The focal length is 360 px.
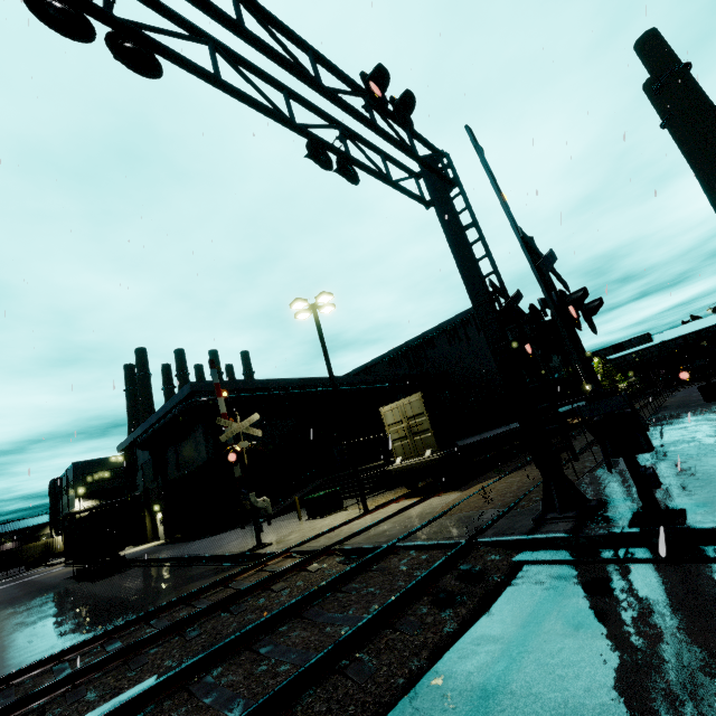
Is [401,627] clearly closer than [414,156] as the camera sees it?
Yes

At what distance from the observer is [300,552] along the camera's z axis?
35.4ft

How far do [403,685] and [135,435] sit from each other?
38.6 metres

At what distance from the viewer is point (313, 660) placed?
4.08 metres

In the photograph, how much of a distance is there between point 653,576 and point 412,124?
27.0ft

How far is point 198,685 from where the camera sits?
15.4 feet

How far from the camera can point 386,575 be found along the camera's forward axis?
694cm

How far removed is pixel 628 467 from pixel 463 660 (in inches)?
154

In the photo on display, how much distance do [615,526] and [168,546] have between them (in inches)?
1107

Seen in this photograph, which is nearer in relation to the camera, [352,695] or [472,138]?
[352,695]

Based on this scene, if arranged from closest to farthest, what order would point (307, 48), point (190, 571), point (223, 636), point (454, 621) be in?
point (454, 621) < point (307, 48) < point (223, 636) < point (190, 571)

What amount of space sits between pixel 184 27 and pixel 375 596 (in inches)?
371

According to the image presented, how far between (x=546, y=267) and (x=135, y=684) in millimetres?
9447

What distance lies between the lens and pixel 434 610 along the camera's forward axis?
16.5ft

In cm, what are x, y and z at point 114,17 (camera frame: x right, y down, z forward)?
(-294, -411, 432)

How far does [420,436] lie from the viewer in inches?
612

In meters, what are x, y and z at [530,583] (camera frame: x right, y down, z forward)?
(2.53, 3.30, 5.25)

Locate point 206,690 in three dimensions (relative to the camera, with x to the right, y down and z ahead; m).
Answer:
(-1.94, 4.25, 4.57)

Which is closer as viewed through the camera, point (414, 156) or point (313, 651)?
point (313, 651)

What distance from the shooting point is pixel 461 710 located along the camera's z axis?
10.6 feet

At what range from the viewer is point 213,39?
5.55 meters

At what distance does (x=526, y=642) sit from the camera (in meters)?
3.92

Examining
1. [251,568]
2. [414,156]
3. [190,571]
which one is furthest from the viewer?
[190,571]
